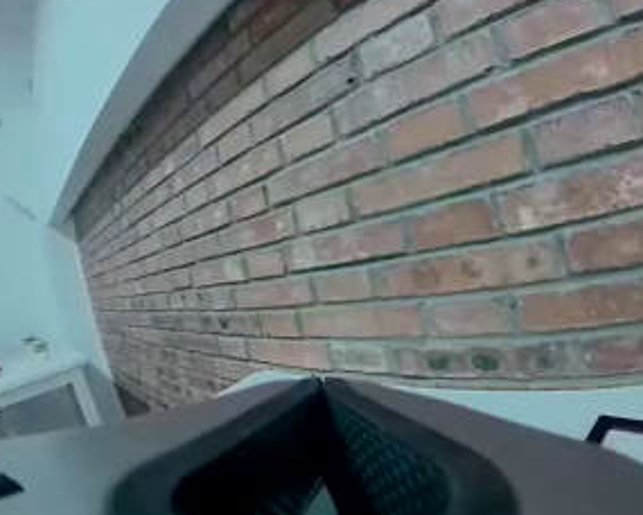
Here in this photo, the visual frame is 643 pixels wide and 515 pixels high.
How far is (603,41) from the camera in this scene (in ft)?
0.758

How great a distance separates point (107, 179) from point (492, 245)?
132.3 cm

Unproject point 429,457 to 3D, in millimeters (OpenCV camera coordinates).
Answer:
(23, 44, 68)

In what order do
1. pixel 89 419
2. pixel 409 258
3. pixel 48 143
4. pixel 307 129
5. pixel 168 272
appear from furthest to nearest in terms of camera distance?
pixel 48 143, pixel 89 419, pixel 168 272, pixel 307 129, pixel 409 258

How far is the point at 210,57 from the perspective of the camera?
2.009 ft

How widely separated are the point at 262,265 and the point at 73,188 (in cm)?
112.7

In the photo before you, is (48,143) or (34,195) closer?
(48,143)

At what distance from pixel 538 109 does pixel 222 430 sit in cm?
37.7

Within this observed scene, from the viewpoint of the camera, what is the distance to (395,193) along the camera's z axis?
0.422 meters

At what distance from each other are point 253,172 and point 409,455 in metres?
0.575

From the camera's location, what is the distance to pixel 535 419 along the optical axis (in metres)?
0.305

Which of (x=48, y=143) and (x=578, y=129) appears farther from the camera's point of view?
(x=48, y=143)

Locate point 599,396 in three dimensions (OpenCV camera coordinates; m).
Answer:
(0.285, 0.152, 0.287)

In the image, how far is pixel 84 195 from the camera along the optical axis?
4.764ft

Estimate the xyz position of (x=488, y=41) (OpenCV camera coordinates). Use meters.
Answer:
(0.183, -0.231, 0.304)

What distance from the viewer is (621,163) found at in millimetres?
253

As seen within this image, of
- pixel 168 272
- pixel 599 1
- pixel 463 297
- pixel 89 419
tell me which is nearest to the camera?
pixel 599 1

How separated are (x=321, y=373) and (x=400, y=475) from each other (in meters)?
0.531

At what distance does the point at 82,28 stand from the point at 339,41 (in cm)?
92.9

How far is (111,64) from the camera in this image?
2.069 ft

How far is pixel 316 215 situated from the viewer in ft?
1.692

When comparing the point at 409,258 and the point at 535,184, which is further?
the point at 409,258

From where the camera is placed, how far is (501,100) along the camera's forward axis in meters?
0.313
